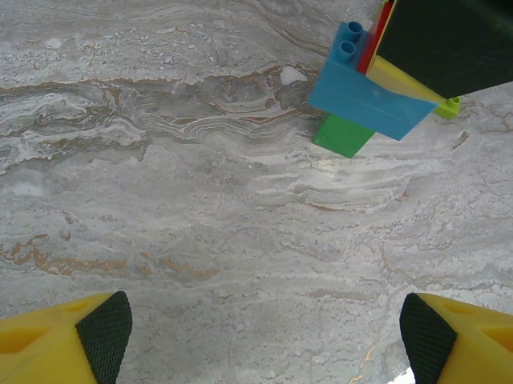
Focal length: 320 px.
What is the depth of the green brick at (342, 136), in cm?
21.8
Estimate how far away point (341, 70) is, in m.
0.166
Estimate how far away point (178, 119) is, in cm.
22.3
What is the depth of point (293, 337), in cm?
18.4
